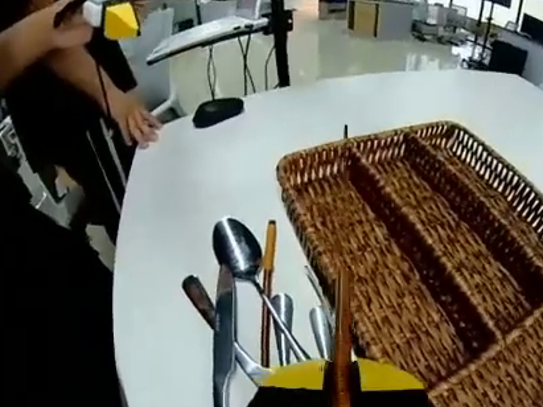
Q1. Is the distance from the camera to point [301, 64] smaller than the distance from the camera to point [153, 102]?
A1. no

Q2. What is the distance between point [420, 40] and point [147, 391], measured point to point? In meters, please.
A2. around 5.962 meters

Q3. Relative to point [447, 263], how far back does point [473, 164] sit? In meters, please.
A3. around 0.121 meters

Q4. Which of these two is further from the camera: point [420, 40], point [147, 391]?
A4. point [420, 40]

Q5. Camera distance of point [342, 99]? In meters, please.
A5. around 0.493 meters

Q6. Compute the norm of the vector from point [301, 64] to point [447, 263]. In meters, please.
A6. around 3.642 meters

Q7. Next, the distance between point [473, 164] and point [153, 102]. In meters, please.
A7. around 0.926 meters

